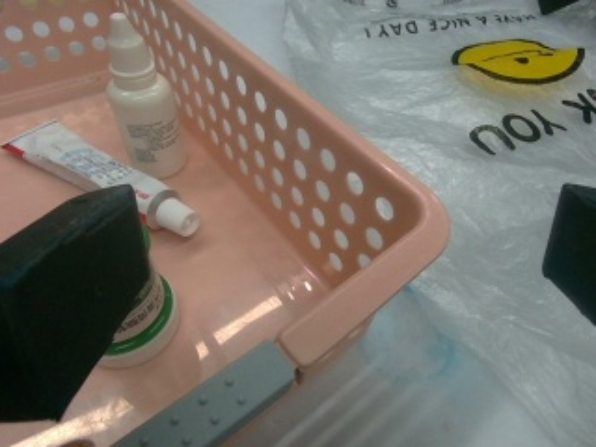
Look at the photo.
Input: At which pixel can you see a small dropper bottle, and how far away, in centimeters?
Output: (149, 105), 20cm
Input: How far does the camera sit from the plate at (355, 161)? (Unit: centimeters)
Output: I'd need a view that shows the plate, and this one doesn't.
Input: How far back from the lens is the spot at pixel (416, 194)? (Unit: centimeters)
Output: Roughly 12cm
Input: Do you have the white tube in sight? Reply YES or NO.
Output: YES
Input: Please report the distance between the lens and the spot at pixel (246, 203). (Unit: centimeters)
Output: Roughly 22cm
